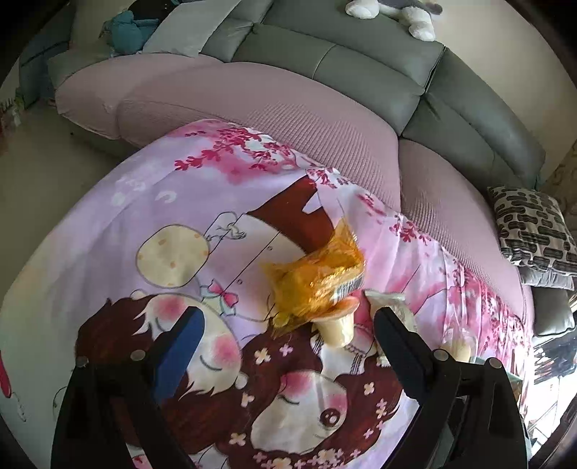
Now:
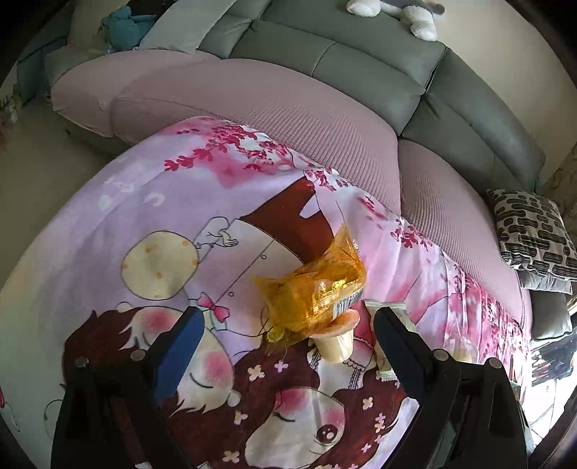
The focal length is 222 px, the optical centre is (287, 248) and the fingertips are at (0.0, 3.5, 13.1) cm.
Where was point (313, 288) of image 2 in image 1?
[315, 273]
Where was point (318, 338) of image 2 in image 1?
[320, 321]
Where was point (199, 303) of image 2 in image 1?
[210, 289]
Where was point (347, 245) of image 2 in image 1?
[346, 236]
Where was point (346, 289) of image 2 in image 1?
[346, 275]
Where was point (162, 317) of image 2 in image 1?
[175, 304]
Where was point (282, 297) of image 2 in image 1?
[286, 282]
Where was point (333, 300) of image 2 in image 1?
[333, 285]
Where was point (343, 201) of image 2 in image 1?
[343, 199]
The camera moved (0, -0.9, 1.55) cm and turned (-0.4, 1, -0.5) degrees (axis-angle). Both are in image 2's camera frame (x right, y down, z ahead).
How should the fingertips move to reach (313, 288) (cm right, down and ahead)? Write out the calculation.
Same point in image 1: (315, 273)
Lens distortion: small
Corrected for the turn = (315, 273) rotated by (0.4, -1, 0.5) degrees = (311, 272)
Disparity in y = 272 - 288 = -16 px
Pixels from centre = 272 - 248 = 24 px
Depth = (focal length × move down - pixels from centre × move ahead) / disparity = (222 × (-0.9) - 24 × 1.55) / (-16) = (-199.8 - 37.2) / (-16) = -237 / (-16) = 14.8 cm
Right of the camera = (x - centre x) × depth / focal length = (313 - 287) × 14.8 / 222 = 1.7 cm
Down from the camera = (y - centre y) × depth / focal length = (288 - 248) × 14.8 / 222 = 2.7 cm
From the fingertips = (right, down, depth) - fingertips = (1.7, 2.7, 14.8) - (0.0, 3.5, 13.1) = (1.7, -0.8, 1.7) cm
Between the fingers? no
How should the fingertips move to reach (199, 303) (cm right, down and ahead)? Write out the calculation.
Same point in image 1: (210, 289)
Lens distortion: too large to triangulate
Depth ≈ 15.5 cm
Right of the camera ≈ -6.7 cm
Down from the camera ≈ 4.2 cm
From the fingertips = (right, down, depth) - fingertips = (-6.7, 4.2, 15.5) - (0.0, 3.5, 13.1) = (-6.7, 0.7, 2.4) cm
Between the fingers? no
